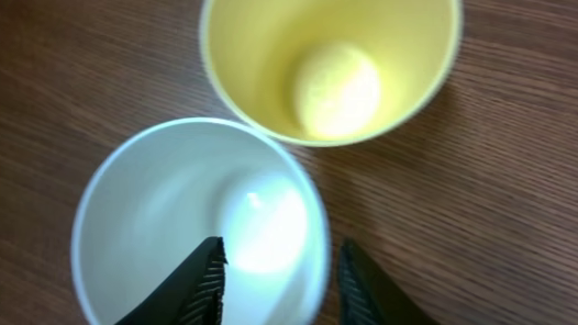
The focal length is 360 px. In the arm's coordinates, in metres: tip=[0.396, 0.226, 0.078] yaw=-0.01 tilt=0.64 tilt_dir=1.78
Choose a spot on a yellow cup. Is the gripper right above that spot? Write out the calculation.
Yellow cup: pixel (332, 22)
Where the gripper would land: (308, 224)
Offset right in the image ≈ 0.014 m
Offset up in the image ≈ 0.096 m
Image right, in the arm's axes = (cos(yaw), sin(yaw)) = (cos(-0.01), sin(-0.01)) = (1.000, -0.010)
Image up, in the arm's axes = (-sin(yaw), cos(yaw)) = (0.010, 1.000)
Move = offset right × image right + offset up × image up = 0.014 × (1.000, -0.010) + 0.096 × (0.010, 1.000) = (0.015, 0.096) m
Goal = tip + move = (0.396, 0.226) + (0.015, 0.096) = (0.411, 0.322) m
Length of the move = √(0.015² + 0.096²) = 0.097 m
Lined up (within 0.02 m)? 0.097 ≥ 0.02, so no
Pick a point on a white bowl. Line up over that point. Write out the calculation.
White bowl: pixel (200, 180)
Where the gripper would land: (308, 224)
Offset right in the image ≈ -0.046 m
Offset up in the image ≈ 0.021 m
Image right, in the arm's axes = (cos(yaw), sin(yaw)) = (cos(-0.01), sin(-0.01)) = (1.000, -0.010)
Image up, in the arm's axes = (-sin(yaw), cos(yaw)) = (0.010, 1.000)
Move = offset right × image right + offset up × image up = -0.046 × (1.000, -0.010) + 0.021 × (0.010, 1.000) = (-0.046, 0.021) m
Goal = tip + move = (0.396, 0.226) + (-0.046, 0.021) = (0.350, 0.247) m
Length of the move = √((-0.046)² + 0.021²) = 0.051 m
Lined up already (within 0.02 m)? 0.051 ≥ 0.02, so no
